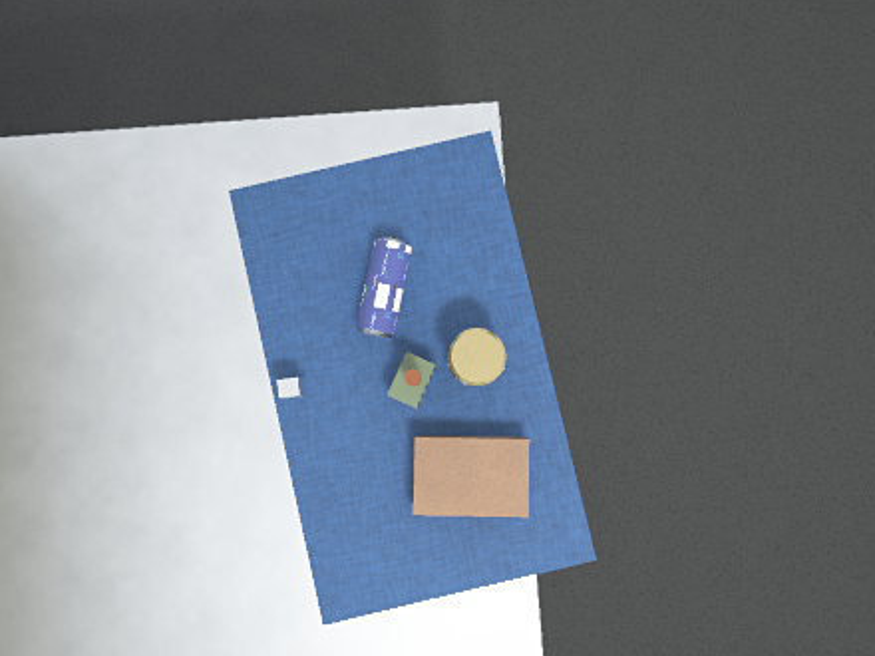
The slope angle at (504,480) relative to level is 0°.
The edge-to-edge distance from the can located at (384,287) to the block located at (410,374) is 1.2 inches.
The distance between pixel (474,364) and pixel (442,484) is 6.6 inches.
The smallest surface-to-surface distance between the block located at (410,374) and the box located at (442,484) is 1.5 inches.
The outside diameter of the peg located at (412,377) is 0.8 inches.
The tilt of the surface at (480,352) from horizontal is 0°.
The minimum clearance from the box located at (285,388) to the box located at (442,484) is 6.4 inches.
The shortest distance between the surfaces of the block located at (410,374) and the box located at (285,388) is 4.5 inches.
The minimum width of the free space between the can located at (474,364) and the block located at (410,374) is 0.7 inches.
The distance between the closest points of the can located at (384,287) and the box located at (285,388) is 3.9 inches.
